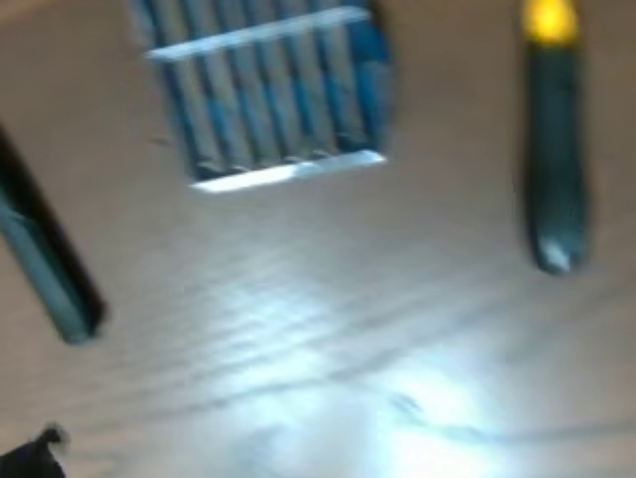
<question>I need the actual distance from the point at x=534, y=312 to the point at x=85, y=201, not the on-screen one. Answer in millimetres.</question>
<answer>Approximately 171mm</answer>
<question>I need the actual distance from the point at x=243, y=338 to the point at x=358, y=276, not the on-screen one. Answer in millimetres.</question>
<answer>Approximately 53mm</answer>
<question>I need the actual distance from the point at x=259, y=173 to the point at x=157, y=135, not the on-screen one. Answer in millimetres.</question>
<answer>Approximately 41mm</answer>
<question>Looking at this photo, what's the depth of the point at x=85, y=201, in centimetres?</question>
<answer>Approximately 24.6cm</answer>
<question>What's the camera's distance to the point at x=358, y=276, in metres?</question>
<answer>Approximately 0.242m</answer>
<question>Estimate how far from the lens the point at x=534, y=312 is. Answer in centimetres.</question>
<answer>Approximately 23.8cm</answer>
